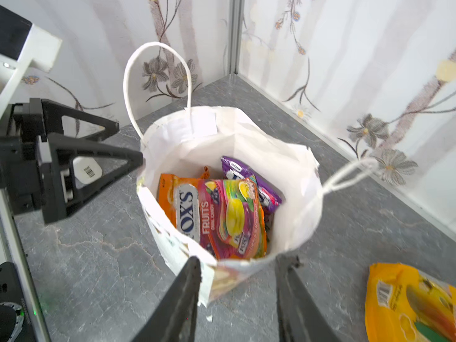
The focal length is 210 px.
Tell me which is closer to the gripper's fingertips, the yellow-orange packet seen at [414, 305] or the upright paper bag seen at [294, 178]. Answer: upright paper bag
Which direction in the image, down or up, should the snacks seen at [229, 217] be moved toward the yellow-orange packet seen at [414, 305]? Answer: down
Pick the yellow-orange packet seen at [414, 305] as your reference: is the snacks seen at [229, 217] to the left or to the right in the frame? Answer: left
